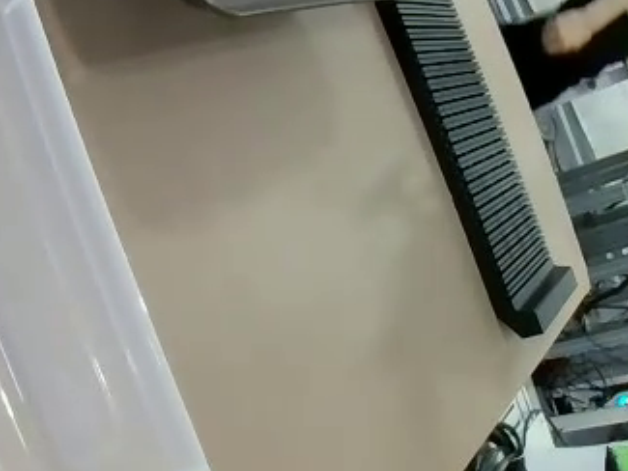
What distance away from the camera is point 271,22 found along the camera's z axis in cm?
61.2

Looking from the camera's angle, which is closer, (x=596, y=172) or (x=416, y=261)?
(x=416, y=261)

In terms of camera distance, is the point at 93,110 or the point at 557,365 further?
the point at 557,365

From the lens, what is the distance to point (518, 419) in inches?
39.85

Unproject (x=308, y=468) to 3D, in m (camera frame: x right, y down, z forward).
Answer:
(-0.005, 0.167, 0.486)

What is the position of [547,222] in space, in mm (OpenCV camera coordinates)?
(336, -21, 972)

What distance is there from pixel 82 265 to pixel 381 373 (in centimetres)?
35.0

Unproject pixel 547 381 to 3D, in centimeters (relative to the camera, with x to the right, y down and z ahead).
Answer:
(99.9, 61.7, 283.8)

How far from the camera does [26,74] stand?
0.288 meters

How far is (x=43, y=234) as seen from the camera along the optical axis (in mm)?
305

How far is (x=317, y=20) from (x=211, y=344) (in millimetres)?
366

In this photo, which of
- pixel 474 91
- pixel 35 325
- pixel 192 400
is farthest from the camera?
pixel 474 91

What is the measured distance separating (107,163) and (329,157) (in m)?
0.242

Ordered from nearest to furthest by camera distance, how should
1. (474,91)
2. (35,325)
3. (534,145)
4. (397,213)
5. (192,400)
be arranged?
(35,325), (192,400), (397,213), (474,91), (534,145)

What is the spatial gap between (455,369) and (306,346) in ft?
0.734

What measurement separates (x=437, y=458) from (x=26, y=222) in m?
0.451

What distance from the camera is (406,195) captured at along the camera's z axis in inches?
27.86

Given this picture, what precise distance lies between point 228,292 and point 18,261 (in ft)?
0.598

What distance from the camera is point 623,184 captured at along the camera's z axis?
2316 millimetres

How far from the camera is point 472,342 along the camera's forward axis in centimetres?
72.8

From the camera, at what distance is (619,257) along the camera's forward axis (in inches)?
93.17

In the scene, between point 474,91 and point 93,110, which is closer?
point 93,110

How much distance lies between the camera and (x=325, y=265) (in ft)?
1.870
